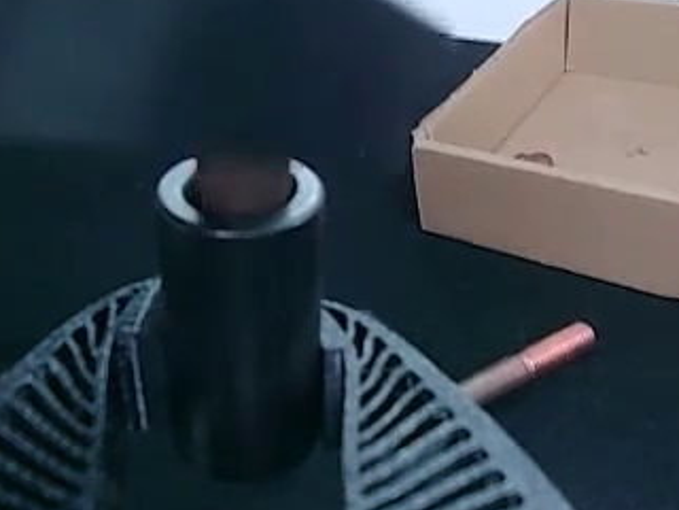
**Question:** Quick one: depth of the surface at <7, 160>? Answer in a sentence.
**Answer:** The camera depth at the surface at <7, 160> is 47.9 cm.

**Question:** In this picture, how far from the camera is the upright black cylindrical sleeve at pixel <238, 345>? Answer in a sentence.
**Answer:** The upright black cylindrical sleeve at pixel <238, 345> is at a depth of 11.3 cm.

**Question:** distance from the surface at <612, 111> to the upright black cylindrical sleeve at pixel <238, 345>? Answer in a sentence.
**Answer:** In the real scene, the surface at <612, 111> and the upright black cylindrical sleeve at pixel <238, 345> are separated by 34.8 cm, point to point.

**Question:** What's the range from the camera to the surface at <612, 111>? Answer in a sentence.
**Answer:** The surface at <612, 111> has a depth from the camera of 42.6 cm.

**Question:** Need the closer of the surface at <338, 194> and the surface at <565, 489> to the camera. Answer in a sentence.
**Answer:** The nearer to the camera, of the surface at <338, 194> and the surface at <565, 489>, is the surface at <565, 489>.

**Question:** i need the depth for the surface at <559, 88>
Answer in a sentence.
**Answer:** The surface at <559, 88> appears at a camera distance of 44.8 cm.

